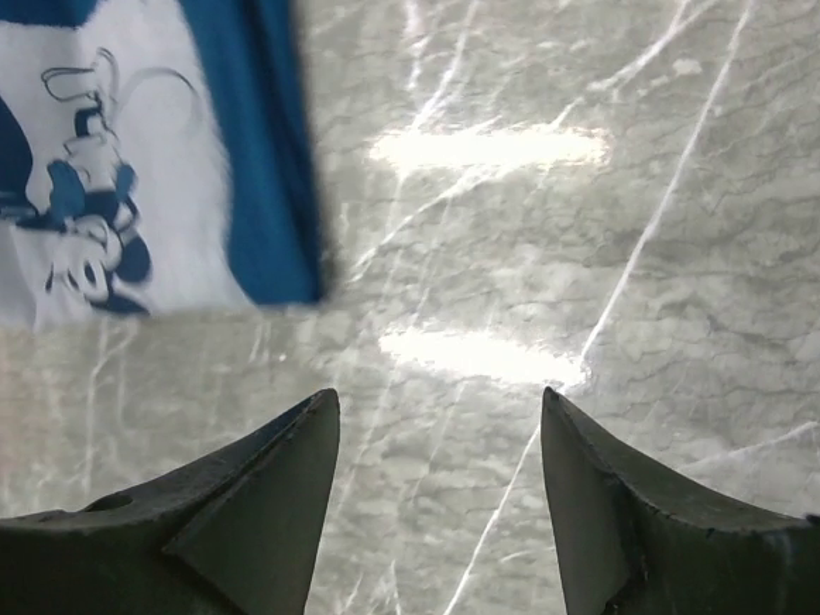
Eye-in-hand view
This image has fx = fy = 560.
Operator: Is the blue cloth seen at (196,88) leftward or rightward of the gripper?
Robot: Left
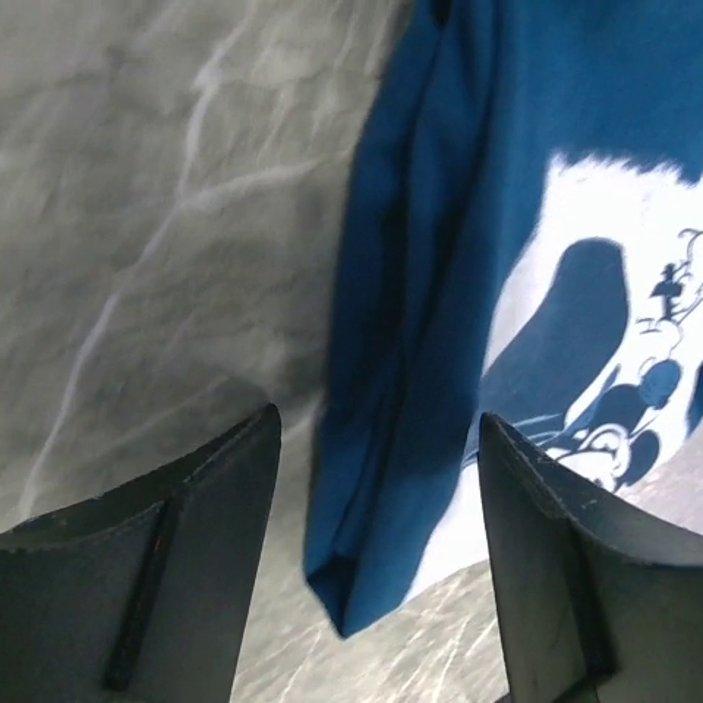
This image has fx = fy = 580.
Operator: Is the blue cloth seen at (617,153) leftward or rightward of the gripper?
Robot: Right
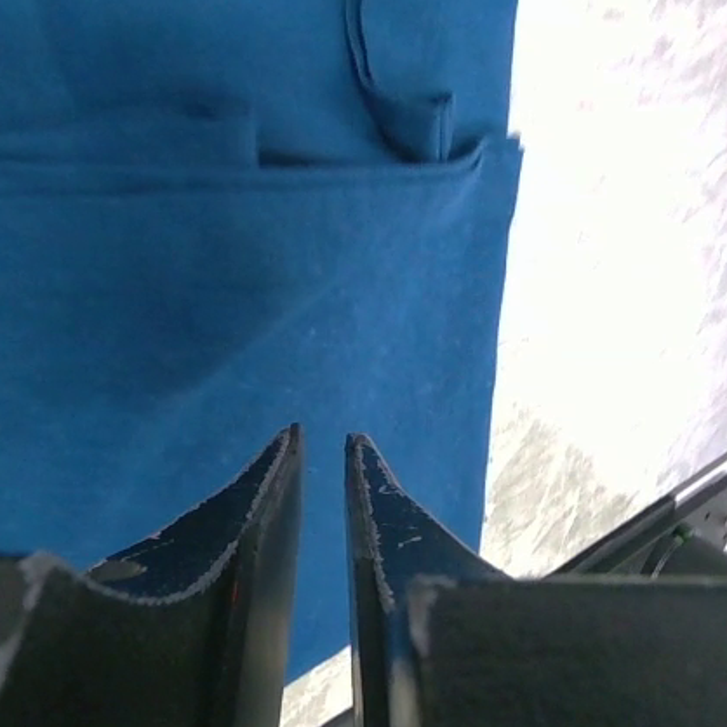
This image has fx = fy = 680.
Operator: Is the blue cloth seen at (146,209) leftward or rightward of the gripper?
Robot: Left
